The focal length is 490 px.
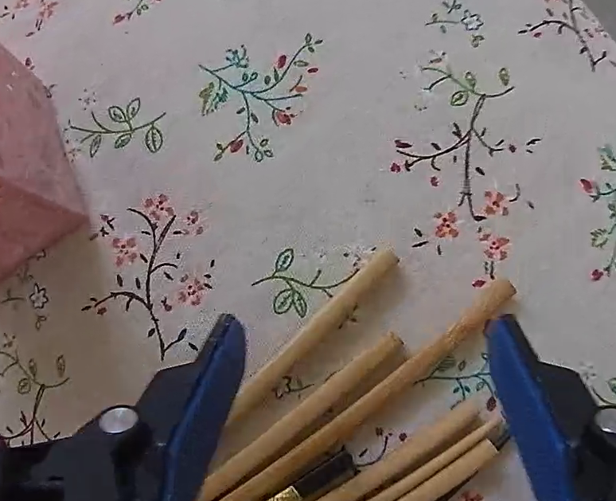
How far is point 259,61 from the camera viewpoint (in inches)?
6.95

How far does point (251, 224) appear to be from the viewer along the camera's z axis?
0.170 m

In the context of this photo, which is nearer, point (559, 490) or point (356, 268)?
point (559, 490)

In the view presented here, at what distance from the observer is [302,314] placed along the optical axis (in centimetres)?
16.6

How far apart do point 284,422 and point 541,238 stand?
0.112 metres

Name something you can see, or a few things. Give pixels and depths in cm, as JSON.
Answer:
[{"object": "floral tablecloth", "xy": [291, 2], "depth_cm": 17.9}]

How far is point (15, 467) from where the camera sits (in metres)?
0.073

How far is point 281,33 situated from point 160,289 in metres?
0.106

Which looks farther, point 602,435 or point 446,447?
point 446,447

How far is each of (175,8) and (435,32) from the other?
0.353 ft

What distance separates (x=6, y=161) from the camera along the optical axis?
12.3 centimetres

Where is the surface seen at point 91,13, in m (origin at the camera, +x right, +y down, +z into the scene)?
(-0.099, -0.100, 0.183)

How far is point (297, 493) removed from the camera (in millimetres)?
152

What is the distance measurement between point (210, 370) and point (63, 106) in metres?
0.142

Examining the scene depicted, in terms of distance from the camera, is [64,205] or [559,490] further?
[64,205]

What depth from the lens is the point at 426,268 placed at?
166 mm

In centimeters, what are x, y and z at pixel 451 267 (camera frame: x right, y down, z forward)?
(4.9, 0.6, 16.5)

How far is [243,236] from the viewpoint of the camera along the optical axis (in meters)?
0.169
